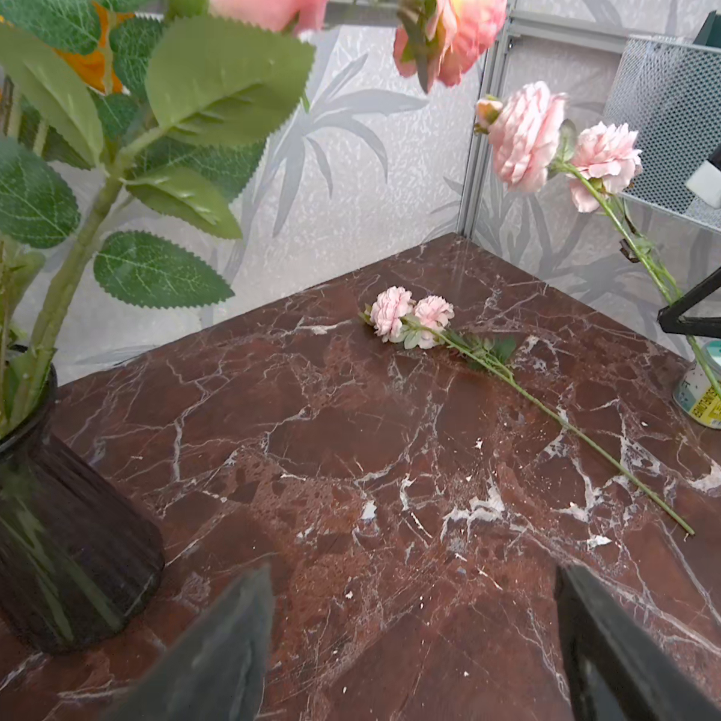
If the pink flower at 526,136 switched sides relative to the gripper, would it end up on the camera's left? yes
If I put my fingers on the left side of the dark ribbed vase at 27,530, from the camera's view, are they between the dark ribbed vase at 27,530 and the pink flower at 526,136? no
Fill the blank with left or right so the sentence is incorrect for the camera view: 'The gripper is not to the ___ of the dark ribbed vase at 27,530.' right
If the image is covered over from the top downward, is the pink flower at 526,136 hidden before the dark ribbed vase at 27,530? yes
